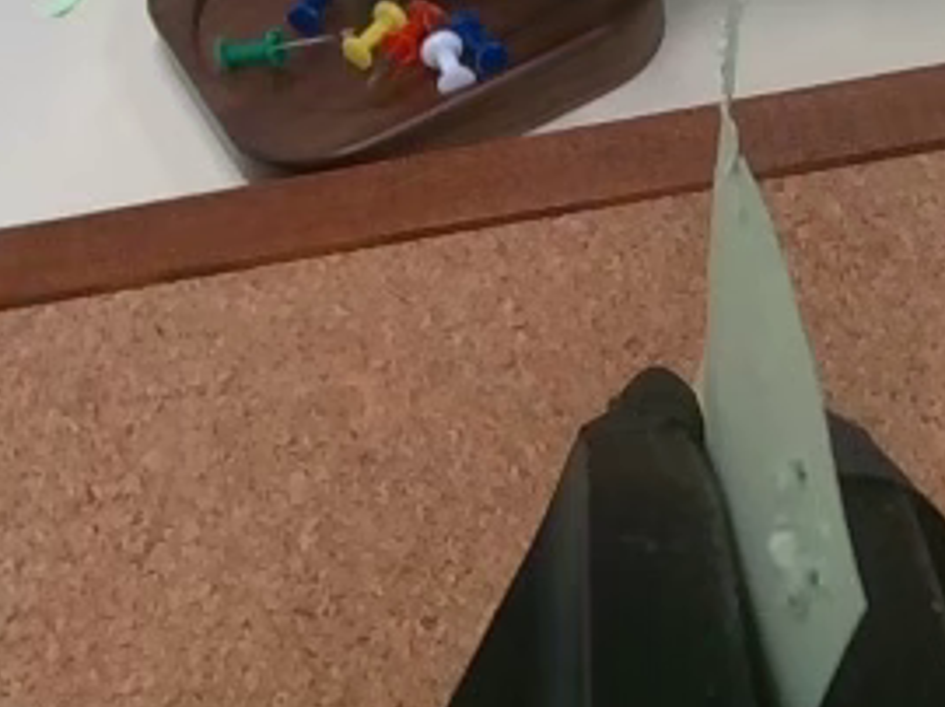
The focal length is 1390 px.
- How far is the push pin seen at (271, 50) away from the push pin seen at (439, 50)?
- Just about 3 cm.
